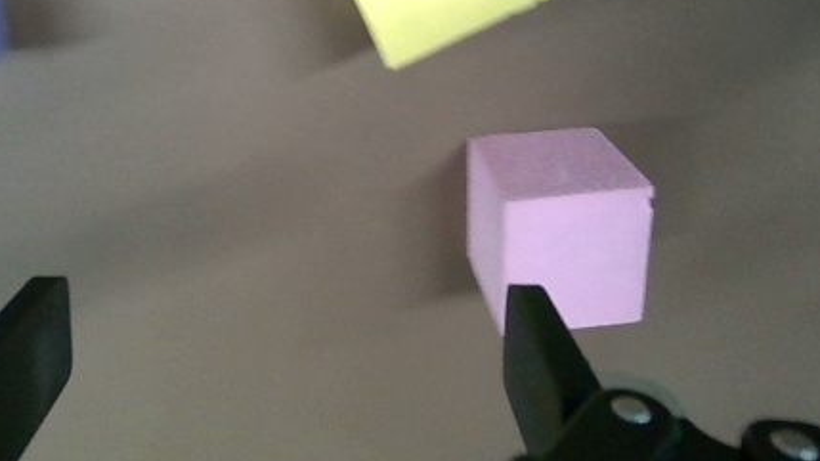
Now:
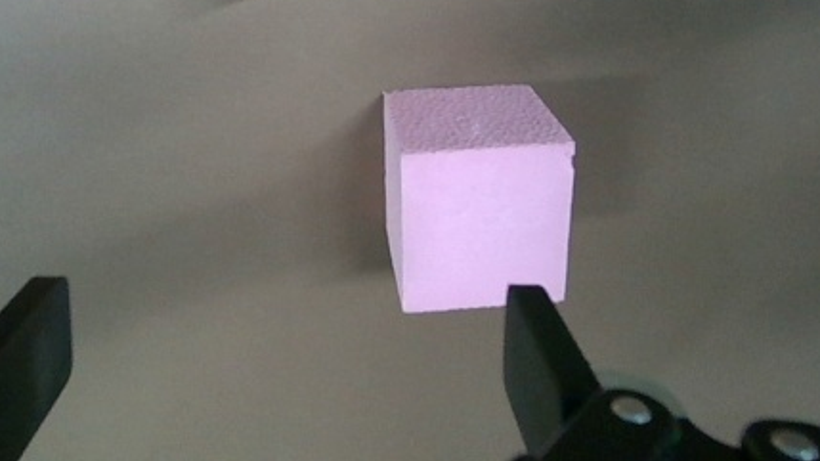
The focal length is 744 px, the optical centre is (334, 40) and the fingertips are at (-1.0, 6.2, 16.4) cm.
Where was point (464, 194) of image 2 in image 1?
[559, 234]
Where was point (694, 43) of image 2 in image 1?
[740, 86]
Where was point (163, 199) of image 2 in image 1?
[267, 234]
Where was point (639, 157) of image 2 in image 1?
[693, 187]
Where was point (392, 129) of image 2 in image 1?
[486, 174]
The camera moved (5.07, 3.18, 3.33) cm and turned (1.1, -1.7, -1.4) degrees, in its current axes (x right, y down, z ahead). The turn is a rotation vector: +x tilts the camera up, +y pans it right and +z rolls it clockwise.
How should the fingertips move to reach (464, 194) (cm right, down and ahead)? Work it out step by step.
In image 1: (559, 234)
Lens distortion: small
With the camera's turn undone = (559, 234) rotated by (-1.1, 1.7, 1.4) degrees = (580, 257)
Parallax in x = 580 − 464 = 116 px
Pixels from centre = 580 − 334 = 246 px
Depth = (focal length × move right − pixels from centre × move ahead) ÷ parallax = (744 × 5.07 − 246 × 3.33) ÷ 116 = (3772.08 − 819.18) ÷ 116 = 2952.9 ÷ 116 = 25.5 cm
Right of the camera = (x − centre x) × depth ÷ focal length = (464 − 334) × 25.5 ÷ 744 = 4.5 cm
Down from the camera = (y − centre y) × depth ÷ focal length = (194 − 40) × 25.5 ÷ 744 = 5.3 cm
From the fingertips = (right, down, depth) − fingertips = (4.5, 5.3, 25.5) − (-1.0, 6.2, 16.4) = (5.5, -0.9, 9.1) cm
Between the fingers? no
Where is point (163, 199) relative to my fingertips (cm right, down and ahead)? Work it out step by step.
In image 1: (267, 234)
Lens distortion: small
With the camera's turn undone = (267, 234) rotated by (-1.1, 1.7, 1.4) degrees = (284, 247)
Parallax in x = 284 − 163 = 121 px
Pixels from centre = 284 − 334 = -50 px
Depth = (focal length × move right − pixels from centre × move ahead) ÷ parallax = (744 × 5.07 − (-50) × 3.33) ÷ 121 = (3772.08 − (-166.5)) ÷ 121 = 3938.58 ÷ 121 = 32.6 cm
Right of the camera = (x − centre x) × depth ÷ focal length = (163 − 334) × 32.6 ÷ 744 = -7.5 cm
Down from the camera = (y − centre y) × depth ÷ focal length = (199 − 40) × 32.6 ÷ 744 = 7.0 cm
From the fingertips = (right, down, depth) − fingertips = (-7.5, 7.0, 32.6) − (-1.0, 6.2, 16.4) = (-6.5, 0.8, 16.2) cm
Between the fingers? no
